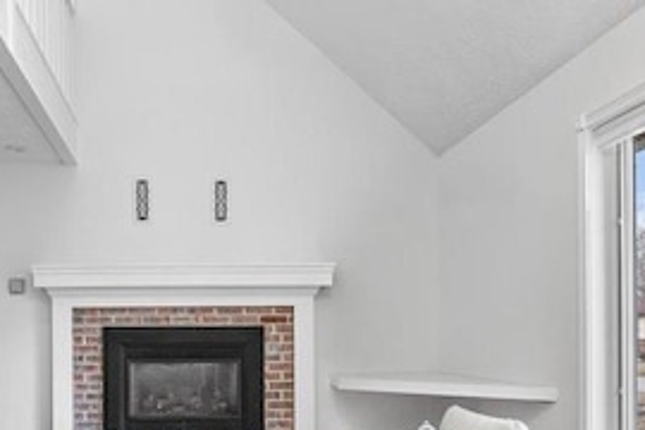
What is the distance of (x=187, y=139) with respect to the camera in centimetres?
705

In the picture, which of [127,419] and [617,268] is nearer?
[617,268]

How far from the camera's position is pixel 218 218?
702 centimetres

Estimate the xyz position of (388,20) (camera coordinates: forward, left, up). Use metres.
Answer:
(5.99, -0.38, 1.20)

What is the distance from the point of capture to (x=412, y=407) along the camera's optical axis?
23.1 ft

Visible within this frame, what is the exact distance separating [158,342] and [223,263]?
2.57 ft

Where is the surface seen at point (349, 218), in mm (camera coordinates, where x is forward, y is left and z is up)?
(7238, -197, -37)

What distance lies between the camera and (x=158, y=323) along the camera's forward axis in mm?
6749

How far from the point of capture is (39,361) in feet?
22.0

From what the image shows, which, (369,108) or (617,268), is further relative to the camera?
(369,108)

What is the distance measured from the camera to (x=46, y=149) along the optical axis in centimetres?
640

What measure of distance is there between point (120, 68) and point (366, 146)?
6.59 ft

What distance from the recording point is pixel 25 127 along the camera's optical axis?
5.75m

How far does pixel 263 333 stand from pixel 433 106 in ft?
6.70

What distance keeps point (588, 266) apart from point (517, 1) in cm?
138

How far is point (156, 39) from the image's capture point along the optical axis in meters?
7.09

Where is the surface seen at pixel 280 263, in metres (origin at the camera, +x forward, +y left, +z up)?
(6.94, 0.33, -0.38)

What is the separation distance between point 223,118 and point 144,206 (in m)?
0.92

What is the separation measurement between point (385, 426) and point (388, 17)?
305 centimetres

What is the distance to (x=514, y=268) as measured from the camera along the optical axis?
19.1ft
